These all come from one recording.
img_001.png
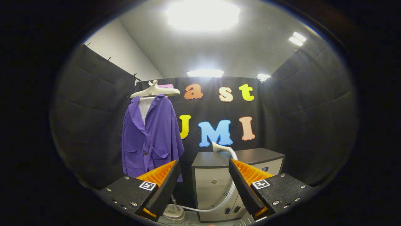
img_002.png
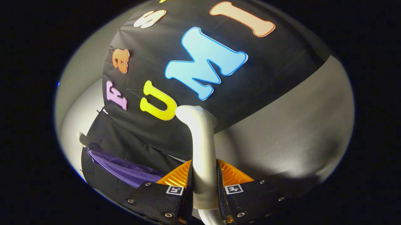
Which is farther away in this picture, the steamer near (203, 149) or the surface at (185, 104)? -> the surface at (185, 104)
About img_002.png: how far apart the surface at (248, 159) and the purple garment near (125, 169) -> roughly 0.38 m
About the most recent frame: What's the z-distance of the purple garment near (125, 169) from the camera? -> roughly 0.23 m
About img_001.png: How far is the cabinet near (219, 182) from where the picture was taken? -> roughly 0.42 m
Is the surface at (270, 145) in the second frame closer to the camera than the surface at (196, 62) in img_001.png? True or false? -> true
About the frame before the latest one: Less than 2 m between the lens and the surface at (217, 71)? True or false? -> false
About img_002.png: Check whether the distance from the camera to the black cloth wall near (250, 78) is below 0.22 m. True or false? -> false
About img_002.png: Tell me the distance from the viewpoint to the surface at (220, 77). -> roughly 0.43 m
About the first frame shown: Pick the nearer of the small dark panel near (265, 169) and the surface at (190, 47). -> the small dark panel near (265, 169)
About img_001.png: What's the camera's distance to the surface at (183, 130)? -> roughly 1.07 m
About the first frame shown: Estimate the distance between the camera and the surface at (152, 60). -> roughly 2.19 m
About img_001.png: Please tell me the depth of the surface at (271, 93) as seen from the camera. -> roughly 0.94 m
